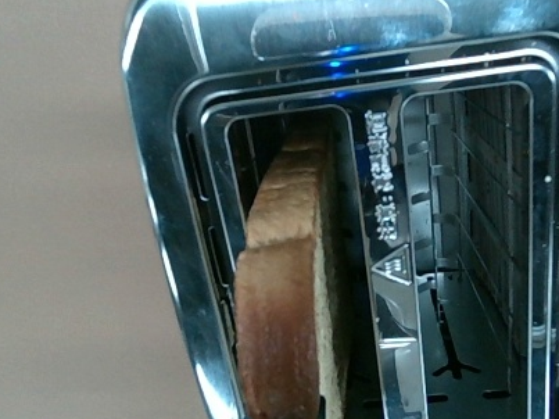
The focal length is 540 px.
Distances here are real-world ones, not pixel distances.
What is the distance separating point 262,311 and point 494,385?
143mm

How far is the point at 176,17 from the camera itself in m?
0.149

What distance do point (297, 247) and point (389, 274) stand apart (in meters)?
0.044

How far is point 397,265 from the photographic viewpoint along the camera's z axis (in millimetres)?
170

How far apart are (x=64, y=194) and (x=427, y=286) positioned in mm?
250

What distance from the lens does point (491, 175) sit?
20.3 centimetres

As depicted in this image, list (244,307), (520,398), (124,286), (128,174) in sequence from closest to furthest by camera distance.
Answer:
(244,307) → (520,398) → (128,174) → (124,286)

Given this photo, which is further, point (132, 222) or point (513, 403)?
point (132, 222)

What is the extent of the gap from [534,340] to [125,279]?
0.978 ft

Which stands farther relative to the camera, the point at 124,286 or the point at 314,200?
the point at 124,286

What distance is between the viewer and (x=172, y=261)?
0.179m

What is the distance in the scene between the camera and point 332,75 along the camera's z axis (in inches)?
5.85

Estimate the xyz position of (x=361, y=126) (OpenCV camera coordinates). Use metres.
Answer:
(0.024, -0.024, 0.155)

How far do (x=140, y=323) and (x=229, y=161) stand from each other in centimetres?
27.9

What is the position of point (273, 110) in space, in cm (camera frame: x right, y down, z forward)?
(-0.1, -2.9, 15.7)

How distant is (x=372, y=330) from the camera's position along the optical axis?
211 mm

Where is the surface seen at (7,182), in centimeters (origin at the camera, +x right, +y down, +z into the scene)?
(-18.5, -1.8, 38.1)

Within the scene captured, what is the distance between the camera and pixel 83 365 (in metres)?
0.432

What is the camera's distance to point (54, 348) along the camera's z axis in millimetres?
429

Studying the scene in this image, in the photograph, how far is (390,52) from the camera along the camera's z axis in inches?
5.67

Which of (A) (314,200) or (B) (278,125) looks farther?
(B) (278,125)

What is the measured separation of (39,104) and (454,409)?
0.306 m

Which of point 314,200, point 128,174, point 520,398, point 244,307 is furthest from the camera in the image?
point 128,174
